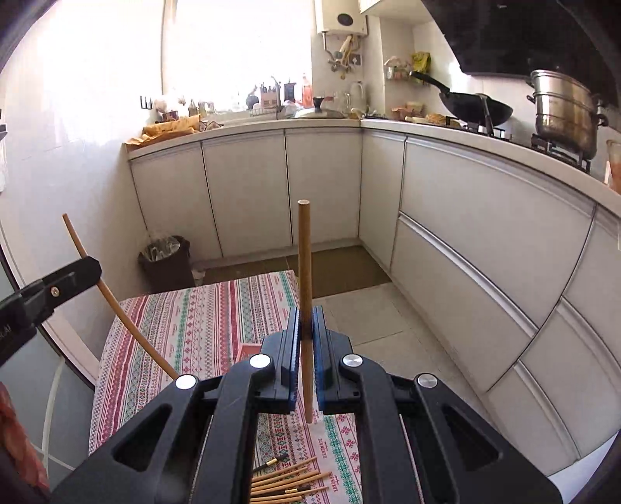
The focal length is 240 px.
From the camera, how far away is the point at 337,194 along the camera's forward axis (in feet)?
4.125

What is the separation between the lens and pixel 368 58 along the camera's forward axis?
1197 mm

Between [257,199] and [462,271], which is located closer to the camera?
[462,271]

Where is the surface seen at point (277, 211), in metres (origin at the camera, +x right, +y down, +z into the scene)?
(-0.152, -0.240, 1.232)

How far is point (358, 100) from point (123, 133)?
4.750 ft

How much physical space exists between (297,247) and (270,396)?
1319 mm

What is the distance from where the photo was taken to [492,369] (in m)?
0.493

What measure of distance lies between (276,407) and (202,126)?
1.359 m

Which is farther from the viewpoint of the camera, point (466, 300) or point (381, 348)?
point (381, 348)

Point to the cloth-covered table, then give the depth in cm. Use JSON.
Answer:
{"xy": [194, 322], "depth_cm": 58.3}

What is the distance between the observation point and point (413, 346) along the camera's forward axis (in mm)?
838

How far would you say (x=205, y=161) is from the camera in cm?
100.4

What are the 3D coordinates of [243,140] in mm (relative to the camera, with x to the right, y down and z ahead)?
(-292, -543, 1001)

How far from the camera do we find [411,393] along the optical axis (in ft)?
0.217

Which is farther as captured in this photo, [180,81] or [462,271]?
[180,81]

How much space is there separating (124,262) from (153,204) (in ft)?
1.194

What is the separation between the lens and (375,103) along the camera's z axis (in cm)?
131.7

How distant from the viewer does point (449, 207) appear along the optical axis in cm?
64.4
